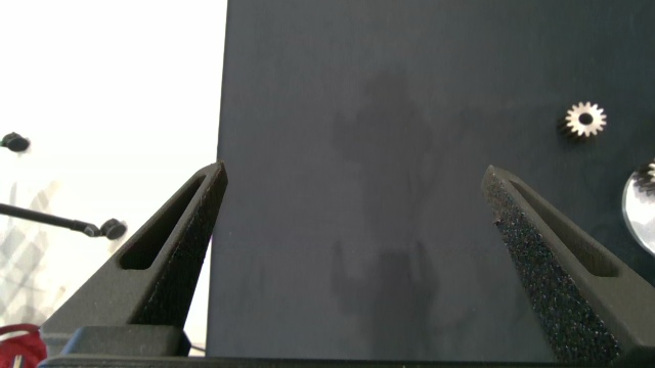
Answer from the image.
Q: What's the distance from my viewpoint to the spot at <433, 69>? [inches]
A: 18 inches.
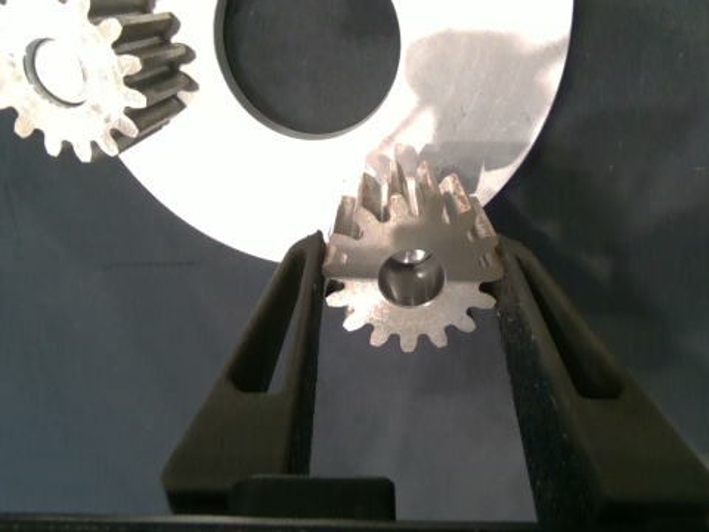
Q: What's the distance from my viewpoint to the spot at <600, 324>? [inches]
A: 7 inches.
